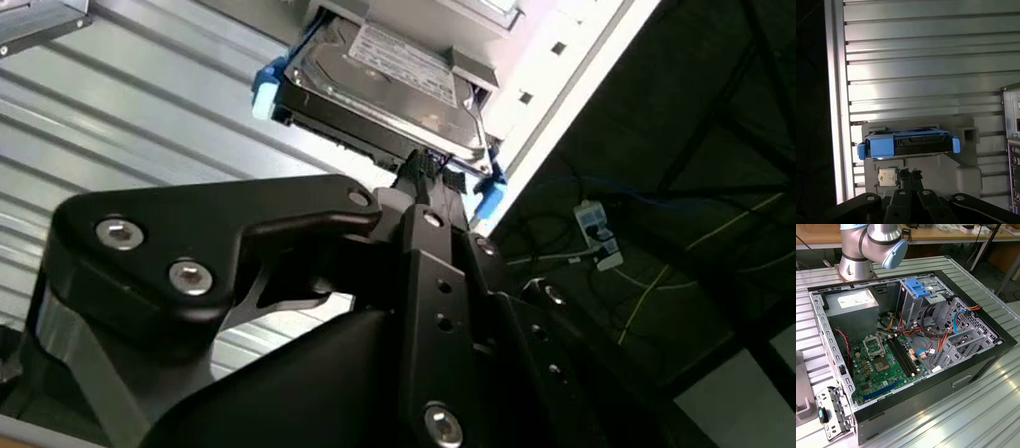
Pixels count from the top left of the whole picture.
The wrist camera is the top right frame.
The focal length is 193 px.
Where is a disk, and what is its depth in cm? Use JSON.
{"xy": [919, 145], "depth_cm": 22.1}
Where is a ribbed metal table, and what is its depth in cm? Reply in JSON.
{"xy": [936, 63], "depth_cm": 38.2}
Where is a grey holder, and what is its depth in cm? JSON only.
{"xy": [962, 175], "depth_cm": 22.9}
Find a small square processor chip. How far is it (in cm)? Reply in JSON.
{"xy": [886, 177], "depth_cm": 35.1}
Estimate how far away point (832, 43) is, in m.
0.376
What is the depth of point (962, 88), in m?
0.381
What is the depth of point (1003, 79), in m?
0.383
